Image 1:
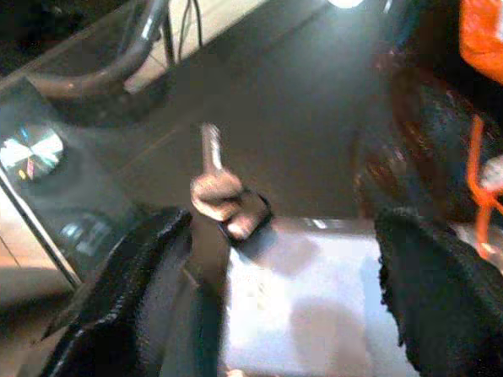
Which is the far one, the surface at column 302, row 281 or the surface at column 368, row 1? the surface at column 368, row 1
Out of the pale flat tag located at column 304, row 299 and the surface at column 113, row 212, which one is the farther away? the surface at column 113, row 212
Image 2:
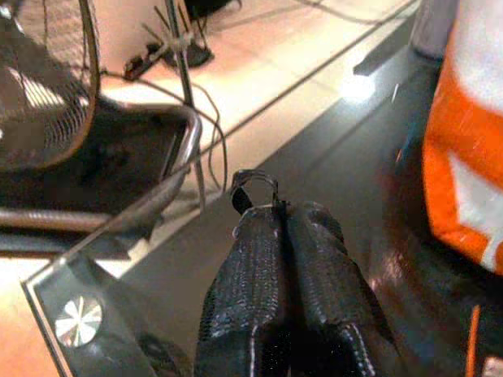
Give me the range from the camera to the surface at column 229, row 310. 5.9 cm
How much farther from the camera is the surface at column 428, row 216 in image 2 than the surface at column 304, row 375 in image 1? 9.2 cm
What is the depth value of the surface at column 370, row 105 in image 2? 27.8 cm
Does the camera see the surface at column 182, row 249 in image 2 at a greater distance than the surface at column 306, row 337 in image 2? yep
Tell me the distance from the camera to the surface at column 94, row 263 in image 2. 23.3 cm
